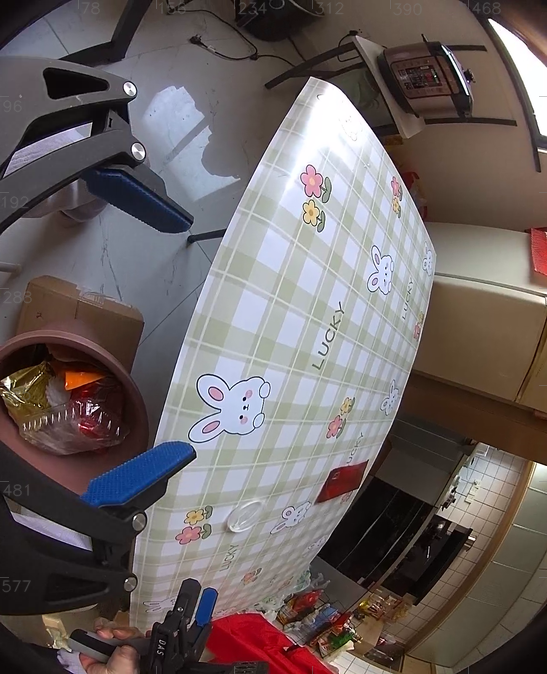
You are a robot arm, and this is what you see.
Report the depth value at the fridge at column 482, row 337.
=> 0.603 meters from the camera.
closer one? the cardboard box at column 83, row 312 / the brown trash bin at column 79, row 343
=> The brown trash bin is closer to the camera.
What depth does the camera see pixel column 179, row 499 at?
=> The camera is 0.237 meters from pixel column 179, row 499.
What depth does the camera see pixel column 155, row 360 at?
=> Depth: 0.679 meters.
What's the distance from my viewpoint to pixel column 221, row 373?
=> I'd say 0.241 meters.
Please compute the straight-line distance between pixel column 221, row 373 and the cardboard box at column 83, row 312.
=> Looks like 0.392 meters.
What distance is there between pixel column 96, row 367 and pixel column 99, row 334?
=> Estimated: 0.226 meters.
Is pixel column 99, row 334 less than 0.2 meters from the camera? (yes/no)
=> No
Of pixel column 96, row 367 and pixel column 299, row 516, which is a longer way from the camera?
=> That would be pixel column 299, row 516.
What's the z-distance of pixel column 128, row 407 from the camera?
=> I'd say 0.328 meters.
